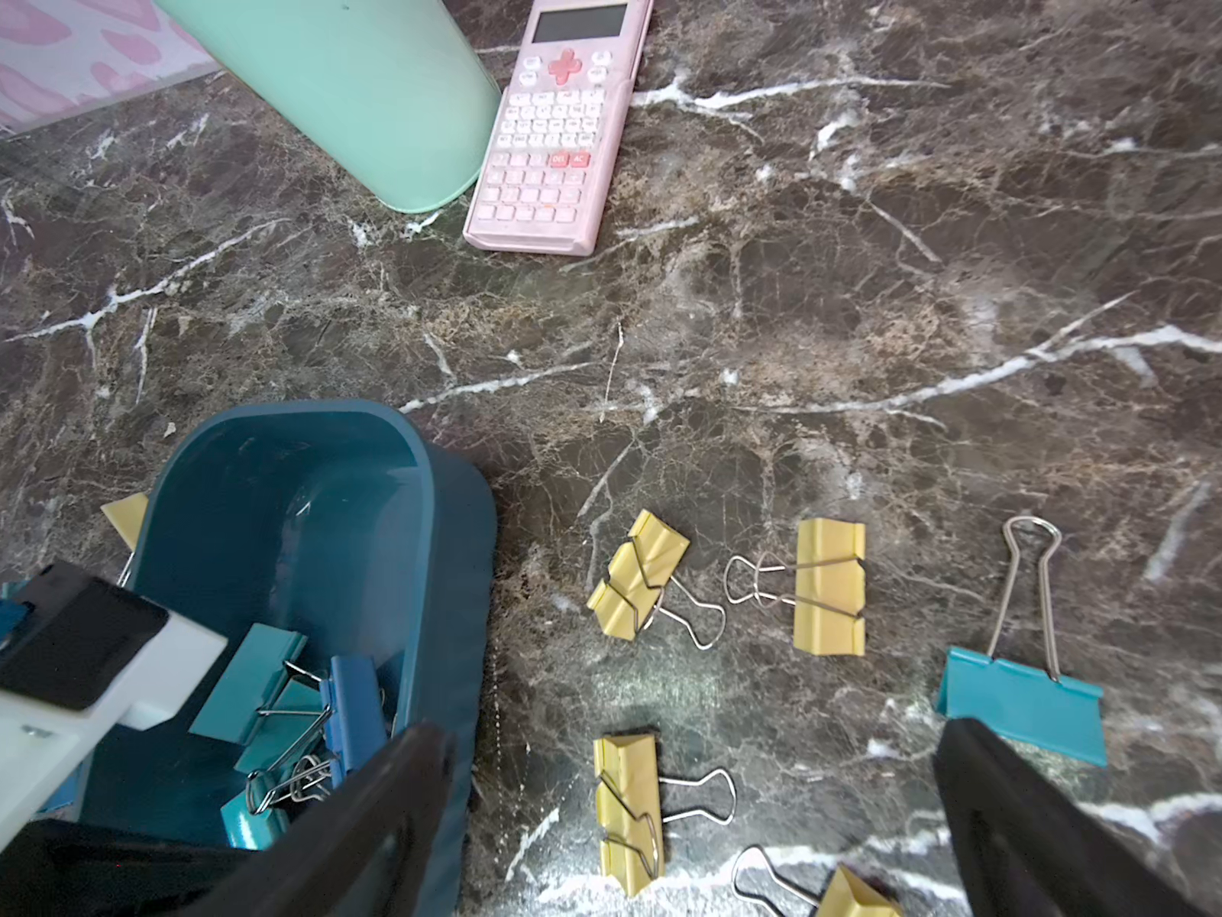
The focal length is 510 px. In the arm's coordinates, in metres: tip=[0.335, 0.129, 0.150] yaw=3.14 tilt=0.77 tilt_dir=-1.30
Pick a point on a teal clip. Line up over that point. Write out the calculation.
Teal clip: pixel (1024, 705)
Going straight down, the gripper lands at: (769, 675)
Offset right in the image ~ 0.094 m
Offset up in the image ~ -0.005 m
Image right, in the arm's axes = (cos(yaw), sin(yaw)) = (cos(3.14), sin(3.14)) = (-1.000, 0.002)
Image up, in the arm's axes = (-sin(yaw), cos(yaw)) = (-0.002, -1.000)
Move = offset right * image right + offset up * image up = 0.094 * (-1.000, 0.002) + (-0.005) * (-0.002, -1.000) = (-0.094, 0.005) m
Goal = tip + move = (0.335, 0.129) + (-0.094, 0.005) = (0.241, 0.134) m
Distance to move = sqrt((-0.094)**2 + 0.005**2) = 0.094 m
Lined up already (within 0.02 m)? 0.094 >= 0.02, so no
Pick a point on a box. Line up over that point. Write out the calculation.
Box: pixel (448, 557)
Going straight down, the gripper lands at: (769, 675)
Offset right in the image ~ -0.124 m
Offset up in the image ~ 0.044 m
Image right, in the arm's axes = (cos(yaw), sin(yaw)) = (cos(3.14), sin(3.14)) = (-1.000, 0.002)
Image up, in the arm's axes = (-sin(yaw), cos(yaw)) = (-0.002, -1.000)
Move = offset right * image right + offset up * image up = -0.124 * (-1.000, 0.002) + 0.044 * (-0.002, -1.000) = (0.124, -0.044) m
Goal = tip + move = (0.335, 0.129) + (0.124, -0.044) = (0.459, 0.085) m
Distance to move = sqrt(0.124**2 + (-0.044)**2) = 0.132 m
Lined up already (within 0.02 m)? 0.132 >= 0.02, so no
